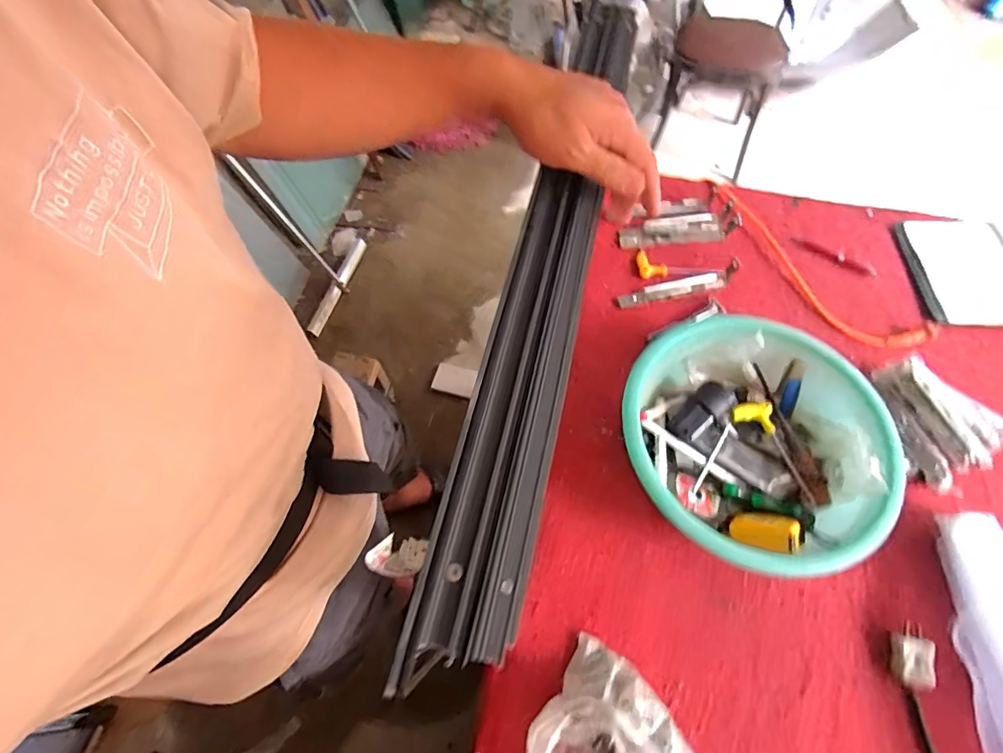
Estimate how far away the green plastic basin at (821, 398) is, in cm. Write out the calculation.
Endpoints: (624, 444), (901, 444)
Real size ≈ 35.1 cm
Apparent size = 901 - 624 = 277 px
Focal length ≈ 470 px
Depth = focal length · real size / apparent size = 470 · 35.1 / 277 = 59.6 cm
